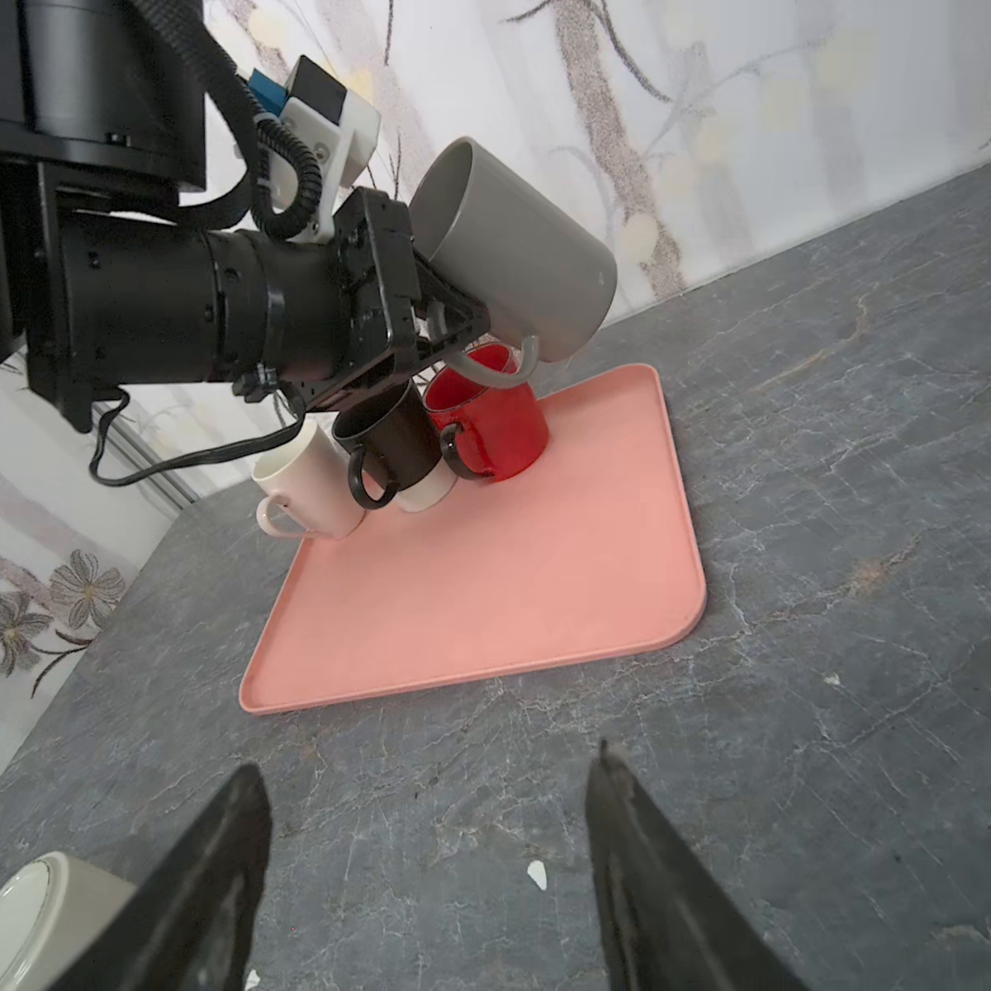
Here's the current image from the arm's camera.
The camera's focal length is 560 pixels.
Would the black mug near (391, 438) lead if the black mug near (391, 438) and the grey mug near (519, 248) got reeled in toward the camera together?
1. no
2. yes
Answer: 1
If this photo were converted to a disparity image with closer points shown lighter, which would be darker, the black mug near (391, 438) or the grey mug near (519, 248)?
1. the black mug
2. the grey mug
Answer: 1
